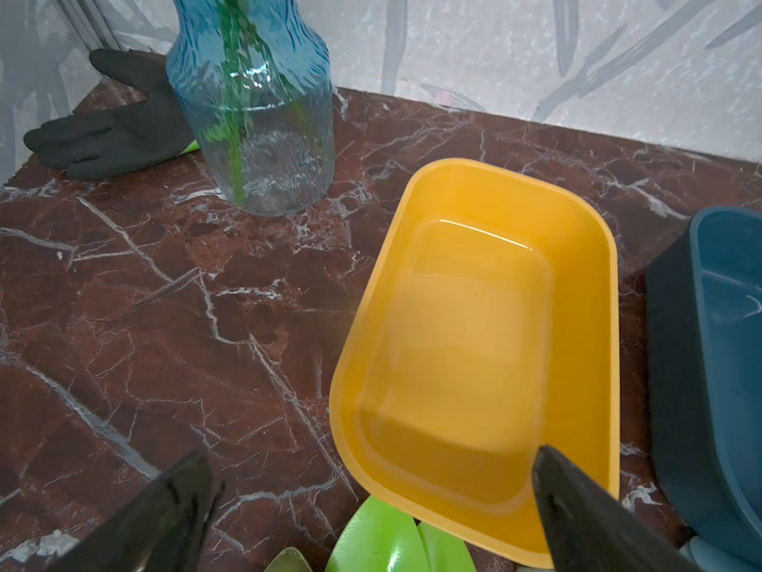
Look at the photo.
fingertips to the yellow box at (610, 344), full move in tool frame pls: 15.6 centimetres to the right, then 4.1 centimetres down, then 10.7 centimetres forward
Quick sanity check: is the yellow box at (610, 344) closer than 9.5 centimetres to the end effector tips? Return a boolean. false
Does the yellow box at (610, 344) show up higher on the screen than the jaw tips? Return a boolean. true
